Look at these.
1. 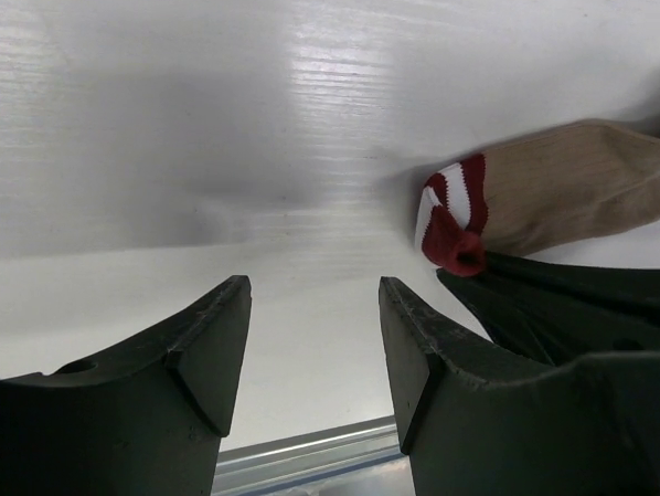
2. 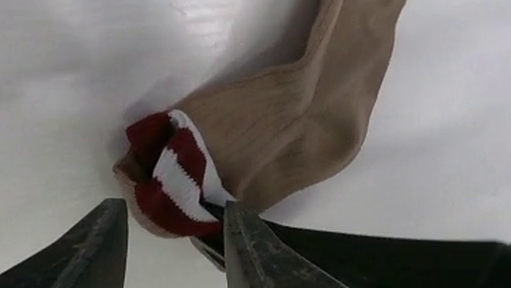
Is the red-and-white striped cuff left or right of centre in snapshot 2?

left

